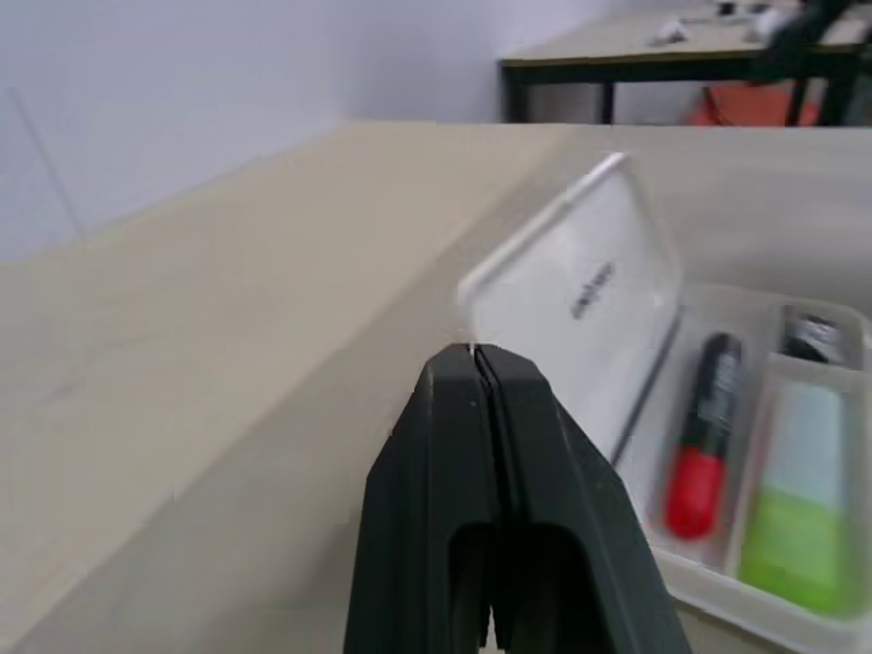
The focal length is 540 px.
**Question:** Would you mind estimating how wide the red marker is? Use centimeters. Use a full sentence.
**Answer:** For the red marker, the width is 1.7 centimeters.

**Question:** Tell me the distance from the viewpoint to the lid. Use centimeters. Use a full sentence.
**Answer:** The z-distance from the camera to the lid is 21.9 centimeters.

